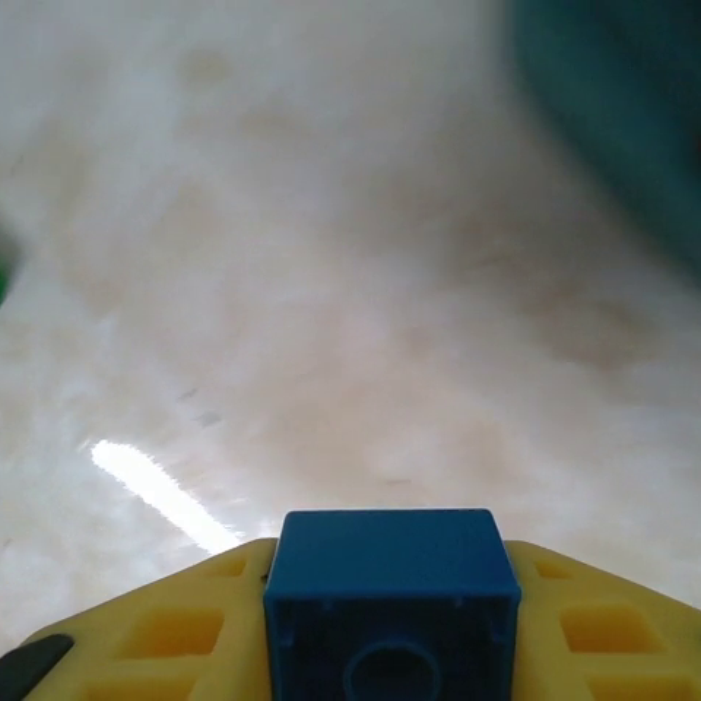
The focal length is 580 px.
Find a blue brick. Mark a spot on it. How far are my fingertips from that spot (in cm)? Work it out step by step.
Where the fingertips would meet: pixel (392, 573), depth ≈ 9.3 cm
Blue brick: pixel (393, 605), depth ≈ 6.8 cm
Ahead = object depth - fingertip depth = 6.8 - 9.3 = -2.5 cm
Right of the fingertips ≈ 0.0 cm
Down from the fingertips ≈ -0.6 cm
Total distance = √(ahead² + right² + down²) = √((-2.5)² + 0.0² + (-0.6)²) = 2.6 cm
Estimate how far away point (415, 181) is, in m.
0.180
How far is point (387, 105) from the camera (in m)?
0.178
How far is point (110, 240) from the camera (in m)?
0.182
